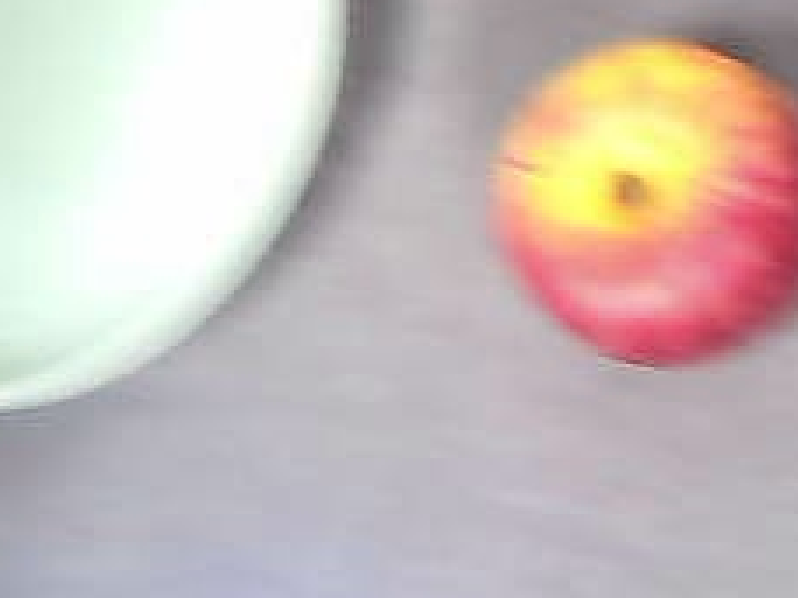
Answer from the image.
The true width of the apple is 2.7 inches.
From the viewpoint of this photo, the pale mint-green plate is 17.9 inches away.
